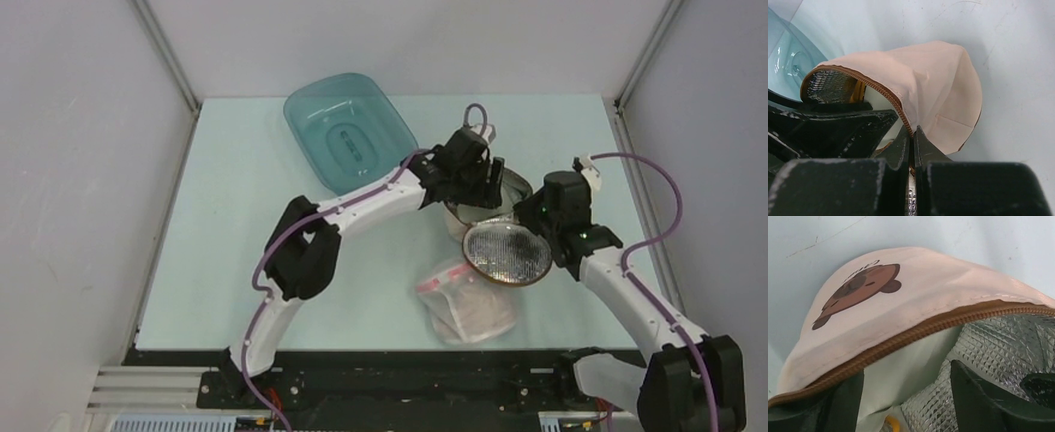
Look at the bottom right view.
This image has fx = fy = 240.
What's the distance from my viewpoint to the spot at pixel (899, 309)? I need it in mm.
89 mm.
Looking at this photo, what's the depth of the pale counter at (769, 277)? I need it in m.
0.192 m.
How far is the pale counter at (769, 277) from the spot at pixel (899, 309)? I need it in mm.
155 mm.
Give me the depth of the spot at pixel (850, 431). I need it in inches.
4.5 in.
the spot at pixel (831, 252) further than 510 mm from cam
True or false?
False.
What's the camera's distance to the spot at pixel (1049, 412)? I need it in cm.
6.9 cm.
